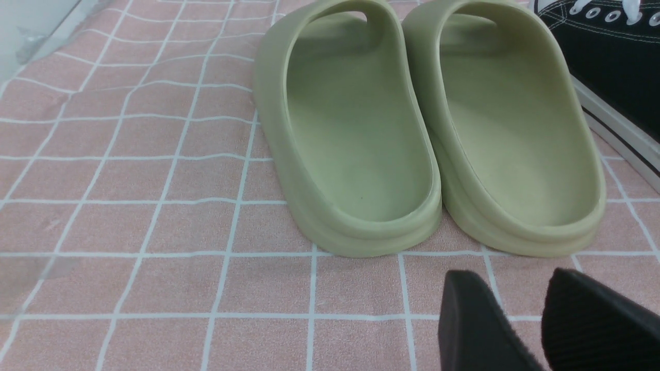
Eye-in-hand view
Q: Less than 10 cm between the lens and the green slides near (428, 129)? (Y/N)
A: N.
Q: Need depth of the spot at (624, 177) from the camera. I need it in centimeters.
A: 33.0
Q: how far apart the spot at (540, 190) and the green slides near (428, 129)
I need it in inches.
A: 3.3
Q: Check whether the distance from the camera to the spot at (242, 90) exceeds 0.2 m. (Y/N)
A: Y.
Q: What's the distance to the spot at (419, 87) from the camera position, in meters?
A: 0.307
